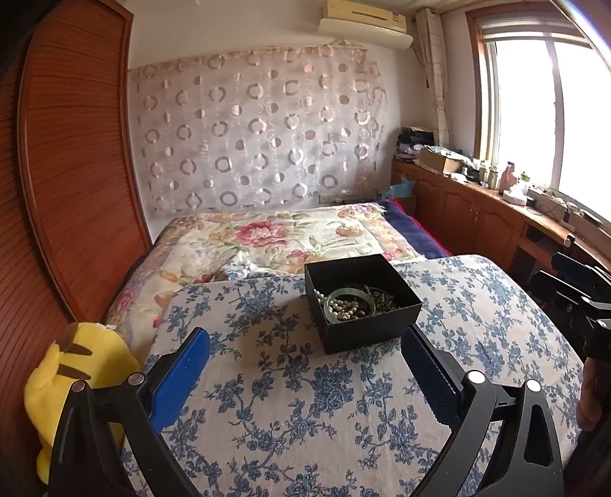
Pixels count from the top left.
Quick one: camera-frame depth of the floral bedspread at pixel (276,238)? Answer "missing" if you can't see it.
1182 mm
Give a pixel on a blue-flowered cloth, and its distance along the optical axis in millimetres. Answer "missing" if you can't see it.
(307,424), 194 mm
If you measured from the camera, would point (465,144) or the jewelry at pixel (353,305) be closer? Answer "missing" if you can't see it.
The jewelry at pixel (353,305)
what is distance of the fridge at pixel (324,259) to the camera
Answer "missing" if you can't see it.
missing
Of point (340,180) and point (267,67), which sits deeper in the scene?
Point (340,180)
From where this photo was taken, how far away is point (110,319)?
581 mm
